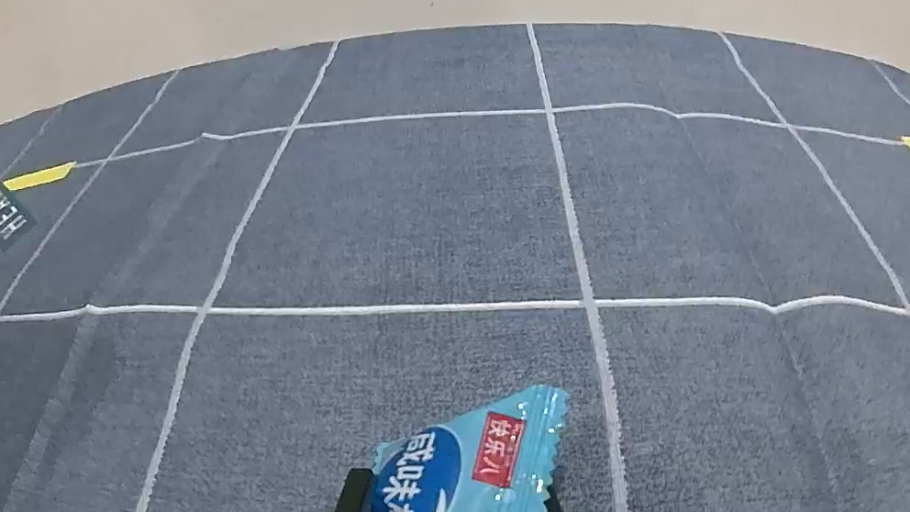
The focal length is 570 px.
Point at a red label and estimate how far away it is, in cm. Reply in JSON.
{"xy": [503, 431], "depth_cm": 10.4}
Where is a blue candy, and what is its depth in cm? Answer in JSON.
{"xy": [457, 494], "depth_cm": 9.7}
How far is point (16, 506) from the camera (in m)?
0.14
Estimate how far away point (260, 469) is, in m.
0.14
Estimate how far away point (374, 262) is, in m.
0.19
